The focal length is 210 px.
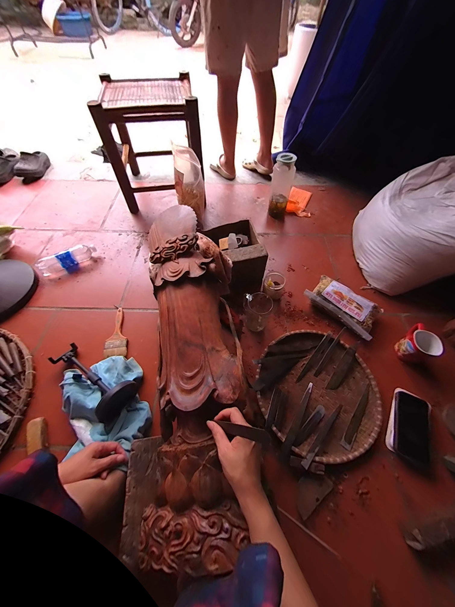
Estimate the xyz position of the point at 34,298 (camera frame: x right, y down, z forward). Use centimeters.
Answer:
(-69.8, -1.8, 76.9)

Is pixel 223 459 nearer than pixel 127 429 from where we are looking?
Yes

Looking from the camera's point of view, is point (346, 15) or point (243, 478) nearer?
point (243, 478)

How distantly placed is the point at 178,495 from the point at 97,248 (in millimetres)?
894

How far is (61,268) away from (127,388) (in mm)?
585

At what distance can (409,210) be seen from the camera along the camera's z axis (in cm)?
72.6

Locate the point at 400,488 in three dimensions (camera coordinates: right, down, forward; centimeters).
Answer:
(41.2, 43.9, 50.4)

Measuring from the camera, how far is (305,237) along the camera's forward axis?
95.6 centimetres

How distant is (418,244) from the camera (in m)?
0.680

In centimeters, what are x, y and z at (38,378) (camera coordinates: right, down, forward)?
(-55.9, 22.1, 62.8)

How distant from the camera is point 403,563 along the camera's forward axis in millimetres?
433

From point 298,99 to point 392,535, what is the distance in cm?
164.8

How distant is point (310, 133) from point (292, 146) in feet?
0.348

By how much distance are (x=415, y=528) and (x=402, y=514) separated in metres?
0.026

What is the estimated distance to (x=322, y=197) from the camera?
3.635ft

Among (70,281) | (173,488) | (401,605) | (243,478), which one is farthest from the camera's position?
(70,281)

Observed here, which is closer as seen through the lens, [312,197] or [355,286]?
[355,286]

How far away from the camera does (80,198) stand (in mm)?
1102

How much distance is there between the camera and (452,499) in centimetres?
46.3

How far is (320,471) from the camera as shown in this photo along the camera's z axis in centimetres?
49.8

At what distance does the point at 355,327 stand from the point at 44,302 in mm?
1071

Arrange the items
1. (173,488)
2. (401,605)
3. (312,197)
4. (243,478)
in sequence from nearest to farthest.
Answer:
(243,478) → (173,488) → (401,605) → (312,197)

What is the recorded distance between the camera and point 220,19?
733 millimetres
